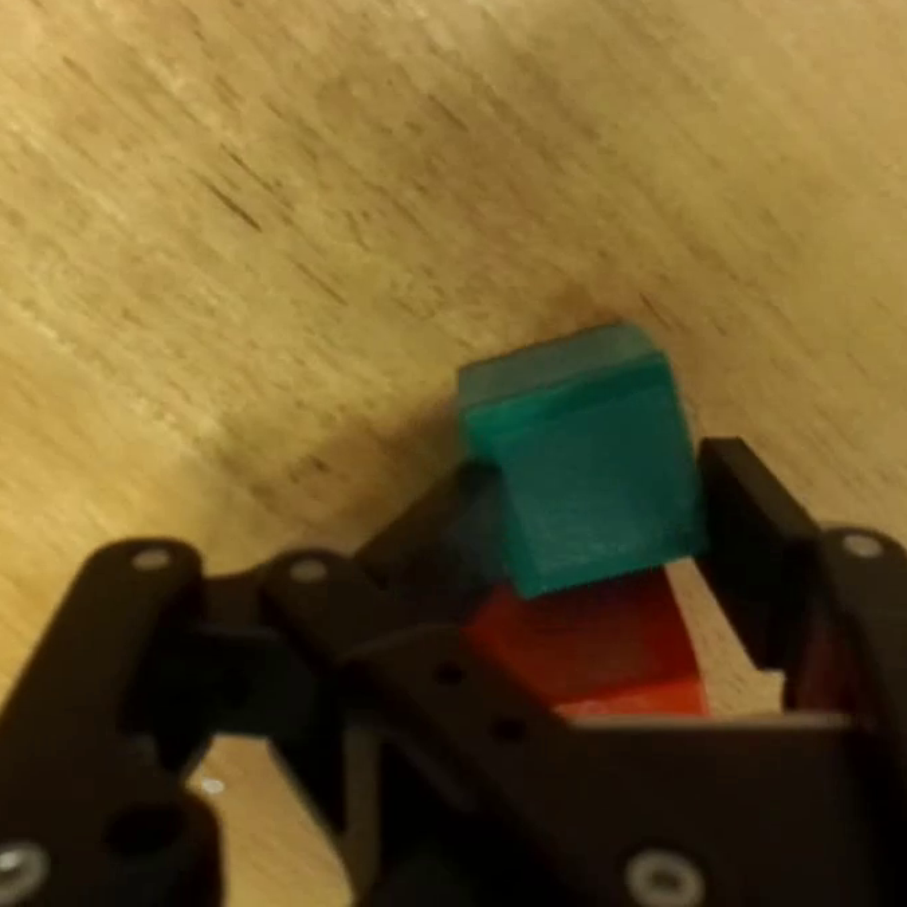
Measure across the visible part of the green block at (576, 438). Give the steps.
True size ≈ 4.2 cm
Edges: (548, 341), (617, 576)
Size in the image = √((617 − 548)² + (576 − 341)²) = 245 px
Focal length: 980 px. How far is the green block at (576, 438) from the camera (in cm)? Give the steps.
Distance = focal length × true size ÷ size in the image = 980 × 4.2 ÷ 245 = 16.8 cm
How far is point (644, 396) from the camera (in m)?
0.153
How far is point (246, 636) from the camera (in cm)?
10.5
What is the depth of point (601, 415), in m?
0.154
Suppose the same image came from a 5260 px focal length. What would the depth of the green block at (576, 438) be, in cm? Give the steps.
Distance = focal length × true size ÷ size in the image = 5260 × 4.2 ÷ 245 = 90.2 cm
